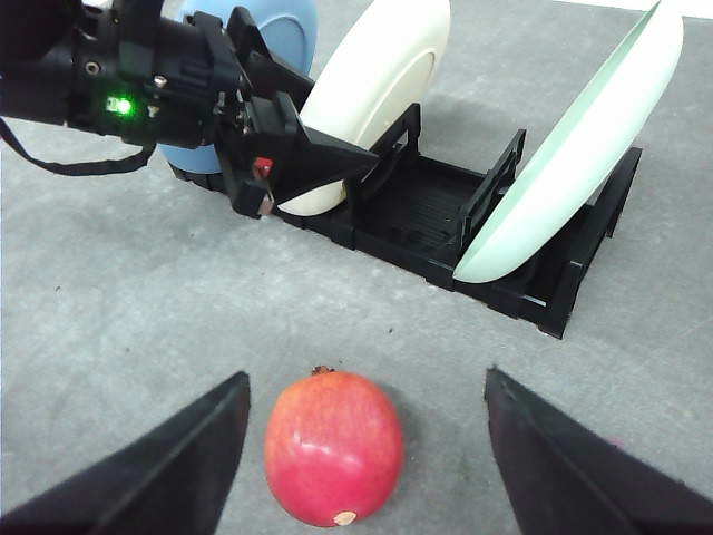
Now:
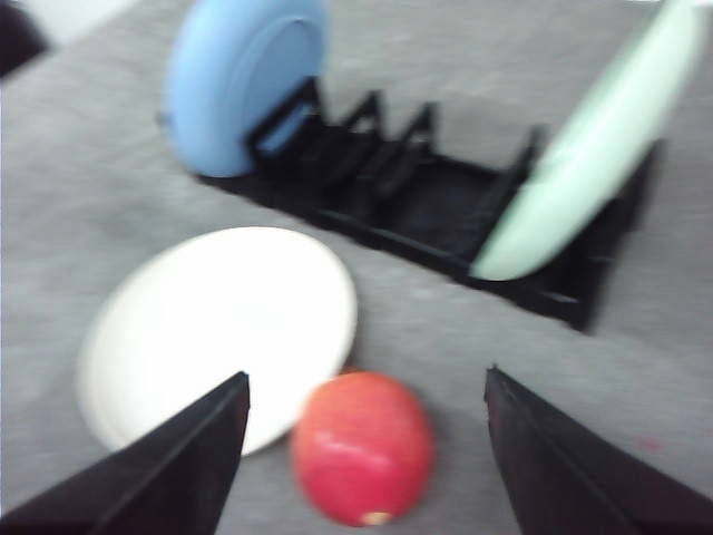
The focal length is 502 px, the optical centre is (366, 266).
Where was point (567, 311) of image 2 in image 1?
[539, 314]
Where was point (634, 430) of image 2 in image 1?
[602, 433]
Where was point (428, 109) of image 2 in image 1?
[409, 111]
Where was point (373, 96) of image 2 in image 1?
hidden
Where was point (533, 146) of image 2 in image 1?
[514, 151]
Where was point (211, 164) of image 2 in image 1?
[187, 161]
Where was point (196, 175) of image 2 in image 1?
[175, 169]
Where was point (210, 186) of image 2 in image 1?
[187, 181]
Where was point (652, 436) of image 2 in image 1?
[619, 439]
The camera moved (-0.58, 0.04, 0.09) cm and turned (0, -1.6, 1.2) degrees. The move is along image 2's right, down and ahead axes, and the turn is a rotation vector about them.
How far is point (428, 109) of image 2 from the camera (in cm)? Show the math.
Same point in image 1: (409, 111)
Lens distortion: small
With the camera's turn undone = (409, 111) rotated by (0, 1.6, -1.2) degrees = (420, 110)
Parallax in x = 420 - 428 = -8 px, too small to triangulate
Depth by eye ≈ 41.2 cm
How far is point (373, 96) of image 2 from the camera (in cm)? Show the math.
Same point in image 1: hidden, so can't triangulate
Depth by eye ≈ 44.3 cm
